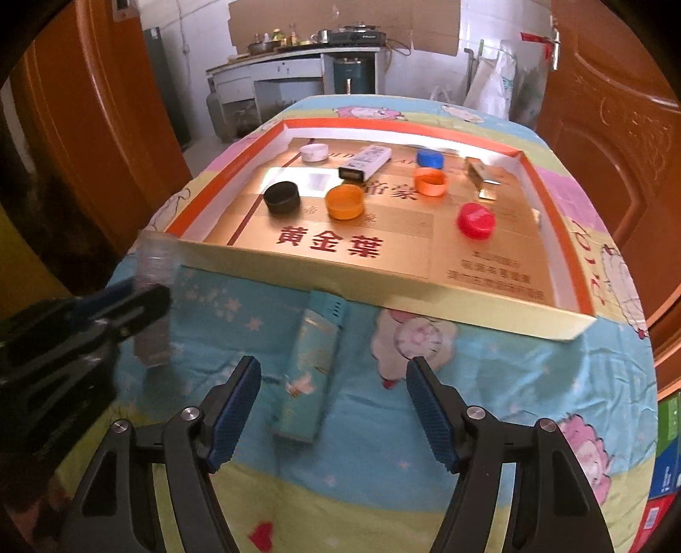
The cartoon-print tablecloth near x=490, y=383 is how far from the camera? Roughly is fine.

5 inches.

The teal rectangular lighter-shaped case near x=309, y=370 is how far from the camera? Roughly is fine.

5 inches.

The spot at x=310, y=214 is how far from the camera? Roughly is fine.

8 inches.

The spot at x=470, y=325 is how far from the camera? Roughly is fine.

5 inches.

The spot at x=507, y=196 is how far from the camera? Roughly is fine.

8 inches.

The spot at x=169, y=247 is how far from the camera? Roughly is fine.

5 inches.

